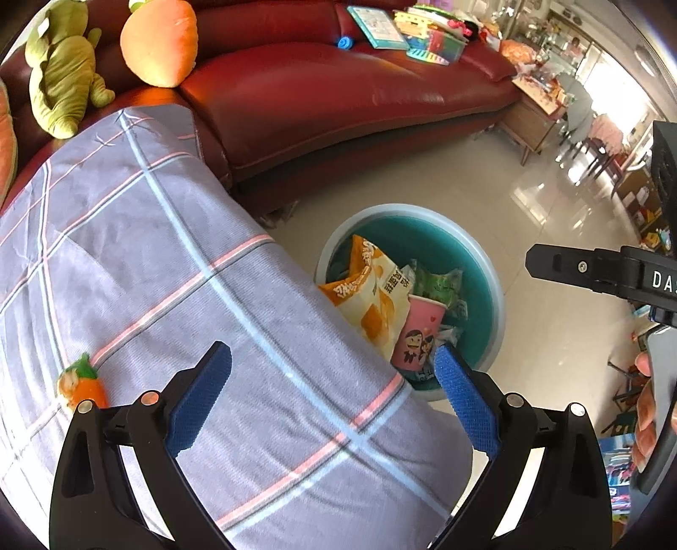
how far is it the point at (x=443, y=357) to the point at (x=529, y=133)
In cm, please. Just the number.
183.2
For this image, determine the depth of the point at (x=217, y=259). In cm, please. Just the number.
18.2
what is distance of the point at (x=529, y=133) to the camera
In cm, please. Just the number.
110.2
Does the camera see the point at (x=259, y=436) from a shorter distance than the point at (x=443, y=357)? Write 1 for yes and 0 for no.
0
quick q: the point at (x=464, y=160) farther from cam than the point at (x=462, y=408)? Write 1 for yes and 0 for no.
1
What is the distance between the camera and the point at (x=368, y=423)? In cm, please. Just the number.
14.7
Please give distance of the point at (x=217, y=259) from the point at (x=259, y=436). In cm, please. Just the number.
12.8
